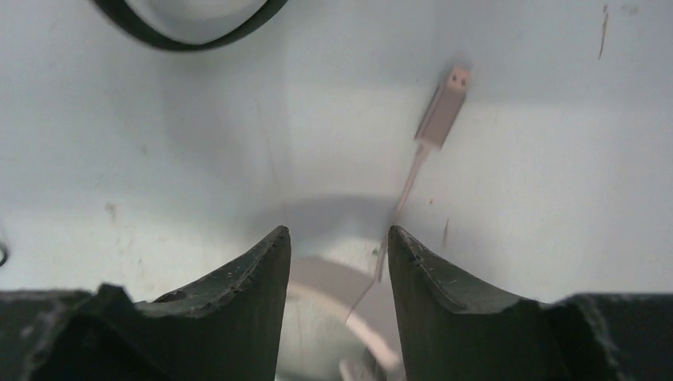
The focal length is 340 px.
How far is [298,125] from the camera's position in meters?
0.231

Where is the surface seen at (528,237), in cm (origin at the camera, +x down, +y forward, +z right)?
(2.9, 21.2, 11.8)

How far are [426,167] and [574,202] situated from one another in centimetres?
8.8

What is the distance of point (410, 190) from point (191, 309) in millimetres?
178

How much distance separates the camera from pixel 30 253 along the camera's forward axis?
0.339m

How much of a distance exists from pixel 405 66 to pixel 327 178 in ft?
0.289

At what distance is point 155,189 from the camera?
0.277 meters

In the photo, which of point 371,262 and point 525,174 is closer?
point 525,174

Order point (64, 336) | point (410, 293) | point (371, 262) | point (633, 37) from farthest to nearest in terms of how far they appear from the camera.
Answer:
point (371, 262) → point (633, 37) → point (410, 293) → point (64, 336)

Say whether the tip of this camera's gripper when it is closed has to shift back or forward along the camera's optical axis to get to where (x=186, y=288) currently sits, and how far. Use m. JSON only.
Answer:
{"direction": "back", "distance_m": 0.066}

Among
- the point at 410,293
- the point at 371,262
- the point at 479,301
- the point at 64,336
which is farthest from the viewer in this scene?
the point at 371,262

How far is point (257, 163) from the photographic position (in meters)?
0.247

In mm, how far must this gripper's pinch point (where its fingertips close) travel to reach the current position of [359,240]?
95

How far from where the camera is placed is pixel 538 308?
0.041 meters

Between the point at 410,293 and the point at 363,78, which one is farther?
the point at 363,78

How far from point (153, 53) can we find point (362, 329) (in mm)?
236

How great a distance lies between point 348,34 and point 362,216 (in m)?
0.117

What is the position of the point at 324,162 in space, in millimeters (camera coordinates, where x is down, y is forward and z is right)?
(-19, 233, -10)

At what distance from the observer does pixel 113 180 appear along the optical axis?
28.6 cm

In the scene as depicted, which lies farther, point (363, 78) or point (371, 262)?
point (371, 262)

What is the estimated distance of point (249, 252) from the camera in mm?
111

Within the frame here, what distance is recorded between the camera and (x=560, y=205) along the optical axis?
202 millimetres

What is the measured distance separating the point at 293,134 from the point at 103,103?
0.163m

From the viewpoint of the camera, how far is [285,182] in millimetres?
245

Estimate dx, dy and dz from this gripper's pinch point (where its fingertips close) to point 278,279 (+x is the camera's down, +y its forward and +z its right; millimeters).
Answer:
(13, -30, -21)

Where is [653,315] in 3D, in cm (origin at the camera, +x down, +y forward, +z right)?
(1.2, 3.2, 3.0)

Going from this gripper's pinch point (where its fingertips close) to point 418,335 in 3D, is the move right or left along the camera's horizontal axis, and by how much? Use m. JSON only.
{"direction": "right", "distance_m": 0.022}
